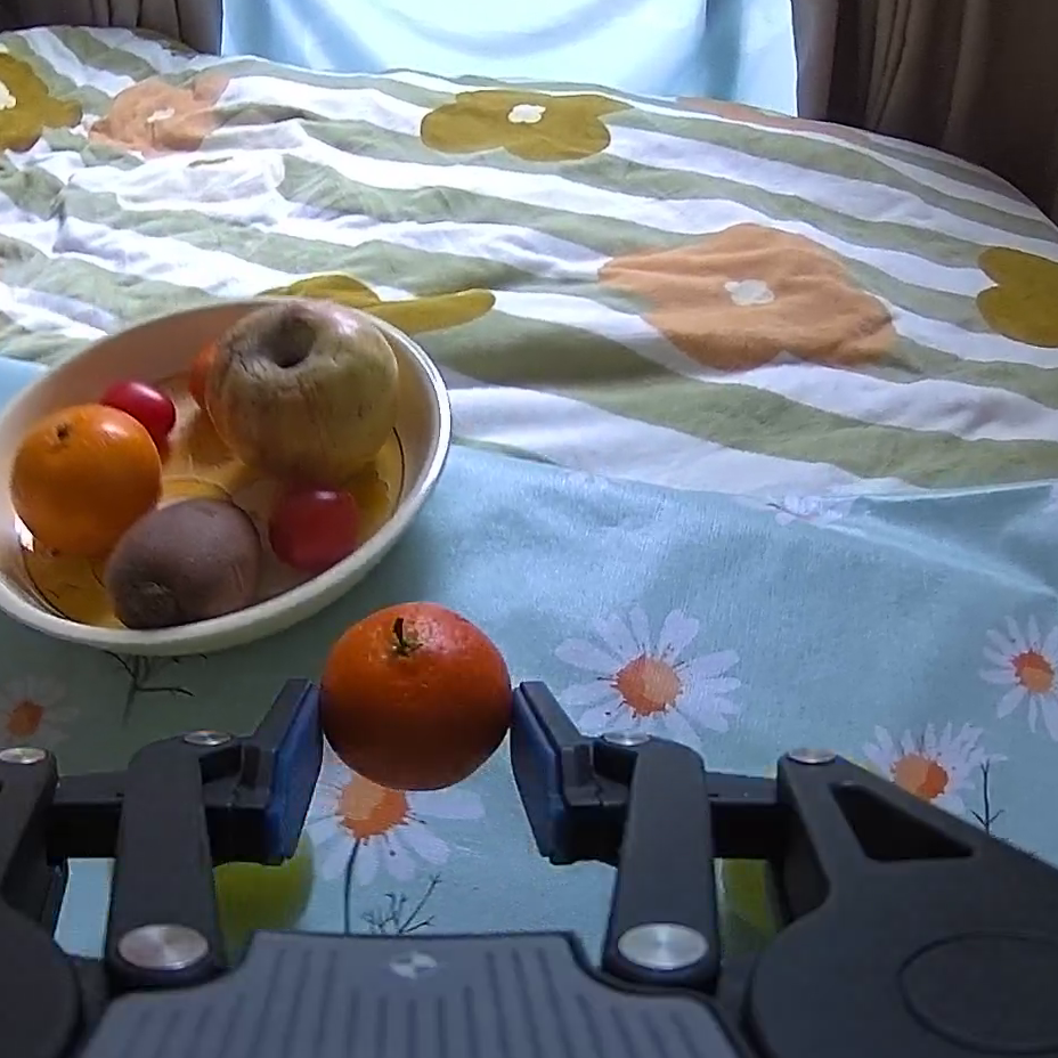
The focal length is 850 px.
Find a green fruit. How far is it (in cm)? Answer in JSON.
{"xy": [262, 896], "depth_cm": 18.3}
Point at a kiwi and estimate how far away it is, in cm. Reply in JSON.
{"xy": [186, 562], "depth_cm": 25.9}
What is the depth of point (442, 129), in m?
1.045
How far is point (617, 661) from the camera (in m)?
0.274
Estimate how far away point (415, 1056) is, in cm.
4.7
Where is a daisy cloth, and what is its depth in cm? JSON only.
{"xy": [946, 640], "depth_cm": 26.2}
